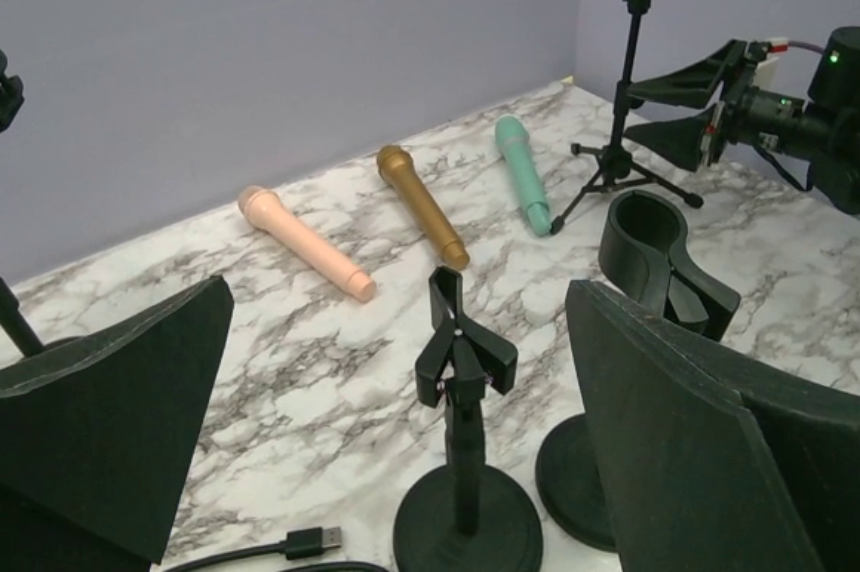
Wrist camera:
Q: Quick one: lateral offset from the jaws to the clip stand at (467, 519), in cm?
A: right 3
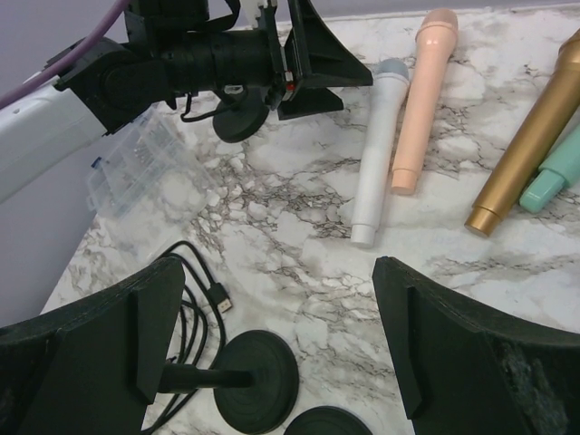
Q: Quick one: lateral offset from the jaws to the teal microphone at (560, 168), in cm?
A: right 24
